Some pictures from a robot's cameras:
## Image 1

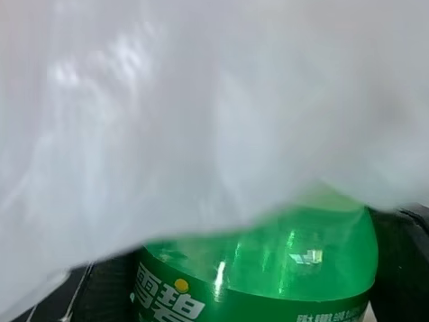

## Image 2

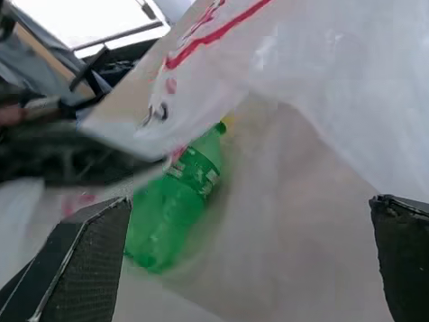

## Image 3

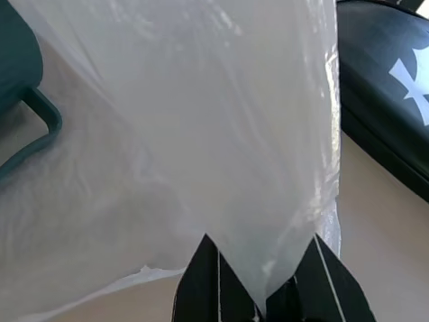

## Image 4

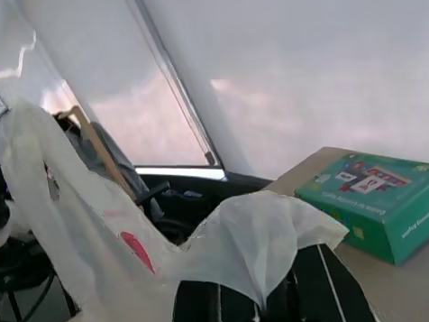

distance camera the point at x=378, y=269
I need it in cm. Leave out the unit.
45.6
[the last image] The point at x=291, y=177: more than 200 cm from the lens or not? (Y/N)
N.
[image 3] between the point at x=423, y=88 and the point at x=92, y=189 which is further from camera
point at x=423, y=88
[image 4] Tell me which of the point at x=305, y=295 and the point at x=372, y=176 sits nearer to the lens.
point at x=305, y=295
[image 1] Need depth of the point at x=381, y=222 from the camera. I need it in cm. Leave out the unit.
8.1
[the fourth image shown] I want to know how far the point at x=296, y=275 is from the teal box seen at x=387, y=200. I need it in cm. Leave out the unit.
41.6
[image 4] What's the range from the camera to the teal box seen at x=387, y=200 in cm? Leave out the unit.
43.2
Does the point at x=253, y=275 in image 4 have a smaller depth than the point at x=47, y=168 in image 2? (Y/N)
Y.
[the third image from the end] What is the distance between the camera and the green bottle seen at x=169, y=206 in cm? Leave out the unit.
26.7
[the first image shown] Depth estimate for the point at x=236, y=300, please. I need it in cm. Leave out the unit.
6.7
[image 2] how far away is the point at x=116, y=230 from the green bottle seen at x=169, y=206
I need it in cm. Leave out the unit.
17.8
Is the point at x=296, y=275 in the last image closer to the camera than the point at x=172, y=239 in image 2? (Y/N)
Y.
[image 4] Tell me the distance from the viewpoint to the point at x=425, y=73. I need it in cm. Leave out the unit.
68.3
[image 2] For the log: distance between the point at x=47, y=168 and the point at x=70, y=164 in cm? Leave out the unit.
1.0
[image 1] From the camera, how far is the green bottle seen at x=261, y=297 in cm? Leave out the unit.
6.7
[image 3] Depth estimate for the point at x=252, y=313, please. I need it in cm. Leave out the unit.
6.1
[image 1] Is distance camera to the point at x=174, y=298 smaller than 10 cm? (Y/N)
Y.
